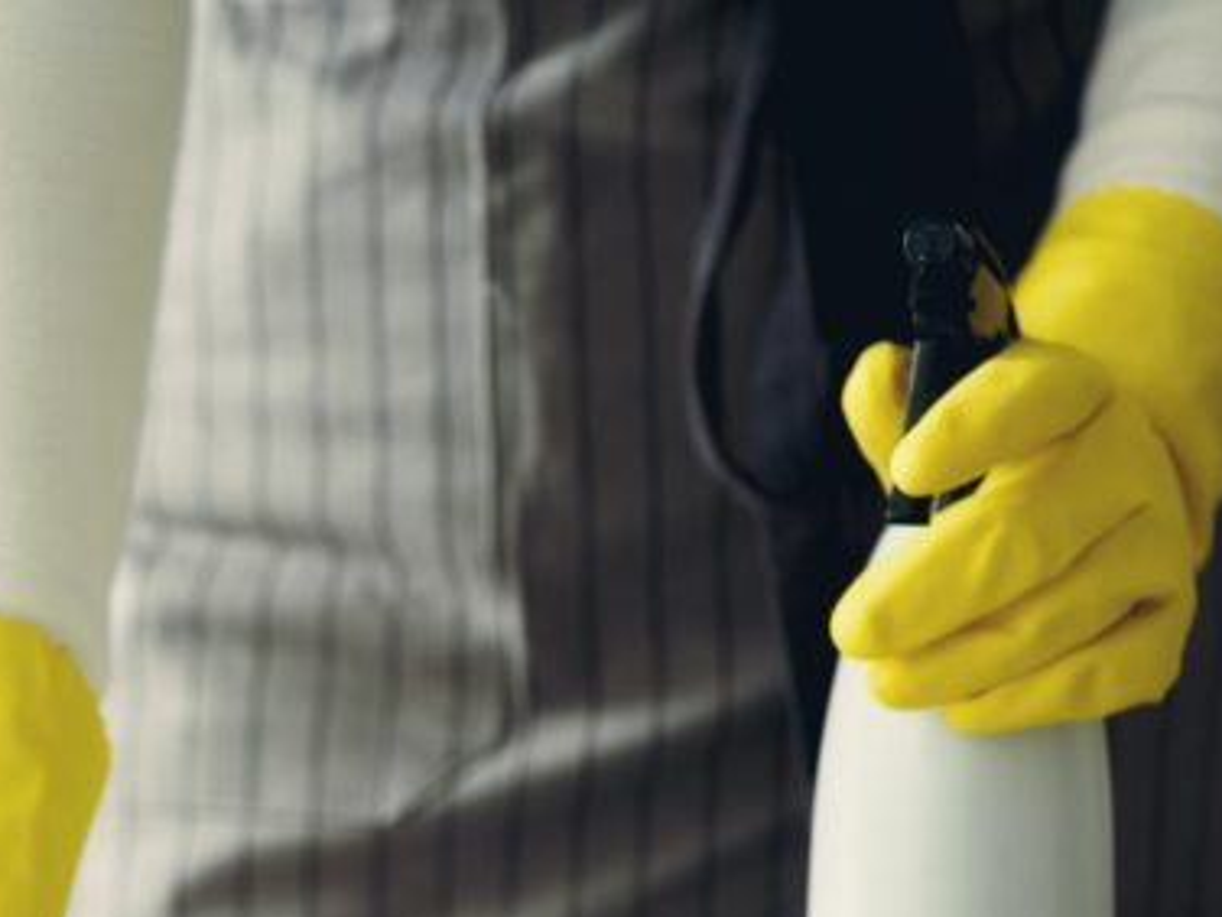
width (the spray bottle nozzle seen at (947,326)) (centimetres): 2.7
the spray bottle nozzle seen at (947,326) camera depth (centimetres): 106.2
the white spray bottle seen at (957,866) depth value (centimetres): 107.9
